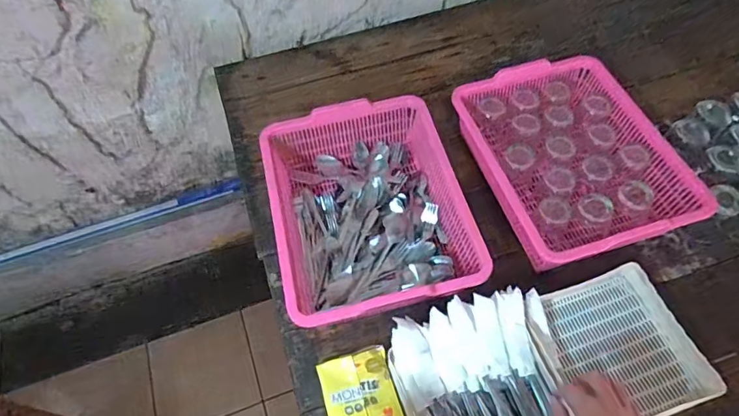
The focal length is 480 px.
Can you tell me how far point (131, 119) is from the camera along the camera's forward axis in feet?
4.111

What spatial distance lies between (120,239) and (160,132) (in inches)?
17.83

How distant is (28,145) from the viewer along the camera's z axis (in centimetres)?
121.8

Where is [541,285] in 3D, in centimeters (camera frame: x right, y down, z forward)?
(28.7, 12.9, 79.3)

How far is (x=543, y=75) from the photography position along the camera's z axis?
93.0 centimetres

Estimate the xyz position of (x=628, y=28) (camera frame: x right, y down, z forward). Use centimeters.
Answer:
(66.2, -45.9, 121.5)

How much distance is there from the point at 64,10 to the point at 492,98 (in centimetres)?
88.1

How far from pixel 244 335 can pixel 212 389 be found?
0.177 metres

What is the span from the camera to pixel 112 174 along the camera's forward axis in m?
1.387

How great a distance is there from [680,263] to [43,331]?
5.699 ft

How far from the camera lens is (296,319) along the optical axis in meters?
0.685

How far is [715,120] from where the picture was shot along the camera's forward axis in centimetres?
88.6

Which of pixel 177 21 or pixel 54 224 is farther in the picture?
pixel 54 224

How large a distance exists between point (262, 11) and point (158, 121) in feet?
1.427

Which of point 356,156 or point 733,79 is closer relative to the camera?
point 356,156

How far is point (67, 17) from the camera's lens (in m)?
0.984

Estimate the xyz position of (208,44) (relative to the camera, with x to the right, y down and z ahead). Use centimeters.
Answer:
(-38.5, -39.1, 113.9)

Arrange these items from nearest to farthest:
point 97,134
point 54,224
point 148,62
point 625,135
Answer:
point 625,135 → point 148,62 → point 97,134 → point 54,224

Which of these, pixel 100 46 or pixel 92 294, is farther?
pixel 92 294

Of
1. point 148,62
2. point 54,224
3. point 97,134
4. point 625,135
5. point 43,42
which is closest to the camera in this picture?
point 625,135

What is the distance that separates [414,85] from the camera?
3.574 ft

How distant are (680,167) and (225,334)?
1.283m

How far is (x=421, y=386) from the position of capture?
26.32 inches
